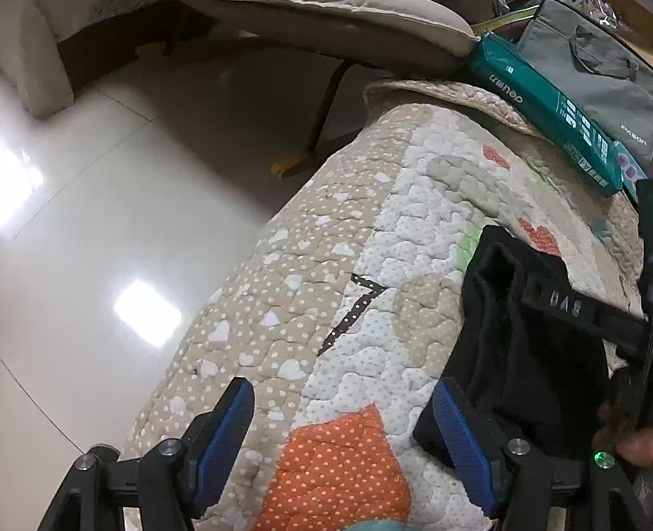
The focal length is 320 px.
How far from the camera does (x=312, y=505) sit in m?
0.132

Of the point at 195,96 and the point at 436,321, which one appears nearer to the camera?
the point at 436,321

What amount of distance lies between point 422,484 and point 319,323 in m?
0.119

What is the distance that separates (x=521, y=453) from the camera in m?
0.060

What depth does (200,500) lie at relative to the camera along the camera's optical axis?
0.057 metres

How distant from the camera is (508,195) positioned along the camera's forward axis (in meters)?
0.314

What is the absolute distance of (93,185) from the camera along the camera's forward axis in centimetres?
52.3

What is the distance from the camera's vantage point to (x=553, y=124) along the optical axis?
35.7 cm

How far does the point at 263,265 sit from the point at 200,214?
0.410 metres

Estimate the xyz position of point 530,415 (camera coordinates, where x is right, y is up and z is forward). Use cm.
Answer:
(11.4, -8.1, 13.6)

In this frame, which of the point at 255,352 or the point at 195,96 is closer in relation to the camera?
the point at 255,352

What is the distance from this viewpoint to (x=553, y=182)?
41.2cm

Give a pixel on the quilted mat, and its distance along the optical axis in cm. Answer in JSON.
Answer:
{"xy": [345, 270], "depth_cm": 21.4}

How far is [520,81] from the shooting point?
1.158 feet

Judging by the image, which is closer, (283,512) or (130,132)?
(283,512)

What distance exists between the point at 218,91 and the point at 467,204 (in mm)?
774

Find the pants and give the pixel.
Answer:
(516, 353)

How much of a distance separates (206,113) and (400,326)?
2.462 ft

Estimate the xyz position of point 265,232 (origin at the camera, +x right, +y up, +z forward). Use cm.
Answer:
(-5.3, 2.9, 27.1)
